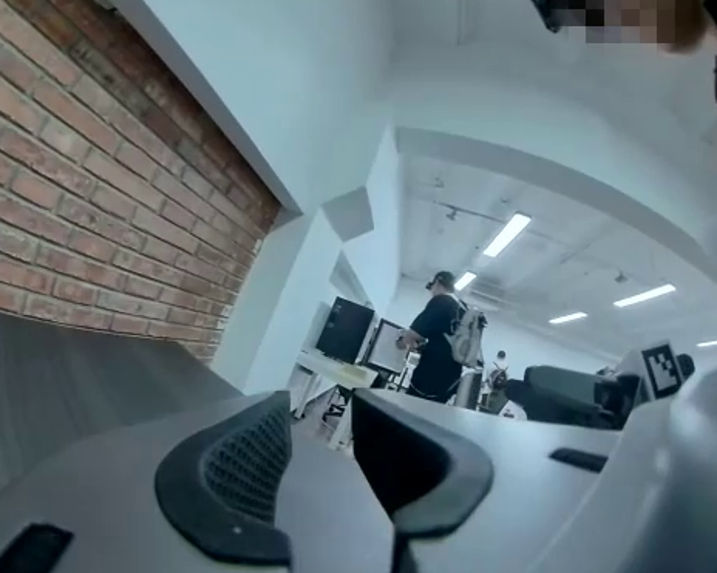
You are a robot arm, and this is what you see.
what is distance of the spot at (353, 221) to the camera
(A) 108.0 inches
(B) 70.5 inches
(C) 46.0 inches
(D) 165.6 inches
(C) 46.0 inches
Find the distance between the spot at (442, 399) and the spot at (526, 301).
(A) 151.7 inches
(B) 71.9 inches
(A) 151.7 inches
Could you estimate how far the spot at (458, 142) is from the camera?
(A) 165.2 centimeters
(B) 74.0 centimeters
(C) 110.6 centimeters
(C) 110.6 centimeters
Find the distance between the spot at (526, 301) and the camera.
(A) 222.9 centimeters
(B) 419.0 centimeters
(B) 419.0 centimeters
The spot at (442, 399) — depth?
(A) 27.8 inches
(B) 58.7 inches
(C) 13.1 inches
(B) 58.7 inches
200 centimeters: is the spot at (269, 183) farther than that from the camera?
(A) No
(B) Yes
(A) No
